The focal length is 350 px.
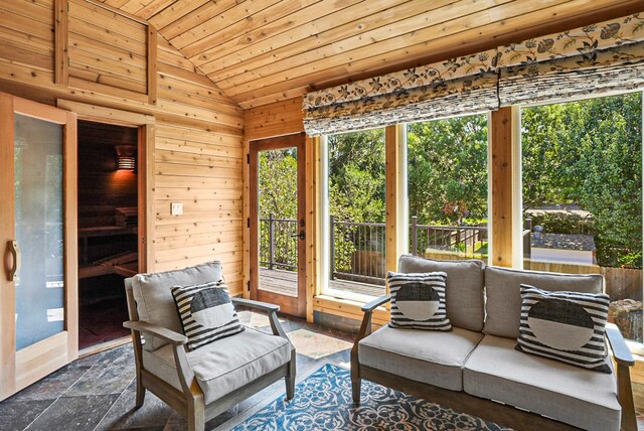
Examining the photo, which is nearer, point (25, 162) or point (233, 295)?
point (25, 162)

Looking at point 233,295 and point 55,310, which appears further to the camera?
point 233,295

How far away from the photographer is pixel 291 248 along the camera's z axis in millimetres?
4262

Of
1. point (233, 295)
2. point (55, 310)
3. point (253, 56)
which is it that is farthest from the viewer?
point (233, 295)

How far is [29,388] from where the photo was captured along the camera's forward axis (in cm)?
262

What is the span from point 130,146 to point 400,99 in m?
4.24

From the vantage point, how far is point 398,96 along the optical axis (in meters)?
3.15

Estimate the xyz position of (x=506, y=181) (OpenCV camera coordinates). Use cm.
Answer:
(148, -27, 282)

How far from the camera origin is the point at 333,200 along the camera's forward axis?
4000 millimetres

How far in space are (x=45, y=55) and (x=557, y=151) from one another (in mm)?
4140

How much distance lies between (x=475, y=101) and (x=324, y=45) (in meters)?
1.42

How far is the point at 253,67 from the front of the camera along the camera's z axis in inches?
148

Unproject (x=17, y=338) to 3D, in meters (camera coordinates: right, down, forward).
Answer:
(-2.26, 0.91, 2.60)

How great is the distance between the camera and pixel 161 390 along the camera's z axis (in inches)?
82.1

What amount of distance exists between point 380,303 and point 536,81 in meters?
1.94

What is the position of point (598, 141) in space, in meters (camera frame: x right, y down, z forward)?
(2.00, -0.54, 2.54)

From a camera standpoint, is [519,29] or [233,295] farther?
[233,295]

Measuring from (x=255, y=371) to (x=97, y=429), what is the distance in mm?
1032

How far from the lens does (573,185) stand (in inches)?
104

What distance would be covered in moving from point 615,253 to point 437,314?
54.1 inches

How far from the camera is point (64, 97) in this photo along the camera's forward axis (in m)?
3.00

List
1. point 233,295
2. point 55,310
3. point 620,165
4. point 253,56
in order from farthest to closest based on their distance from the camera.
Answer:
point 233,295 → point 253,56 → point 55,310 → point 620,165

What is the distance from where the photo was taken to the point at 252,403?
2402 millimetres
